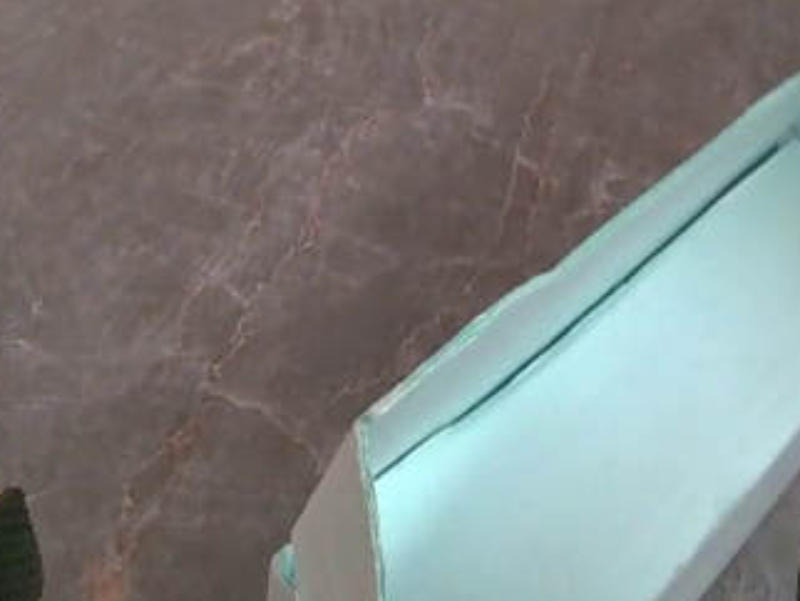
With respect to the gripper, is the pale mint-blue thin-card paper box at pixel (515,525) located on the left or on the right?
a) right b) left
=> a
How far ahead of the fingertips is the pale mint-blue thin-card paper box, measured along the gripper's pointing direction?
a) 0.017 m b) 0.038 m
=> b
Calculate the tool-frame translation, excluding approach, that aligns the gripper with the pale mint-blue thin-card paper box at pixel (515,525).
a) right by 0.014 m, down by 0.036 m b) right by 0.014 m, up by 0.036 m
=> a
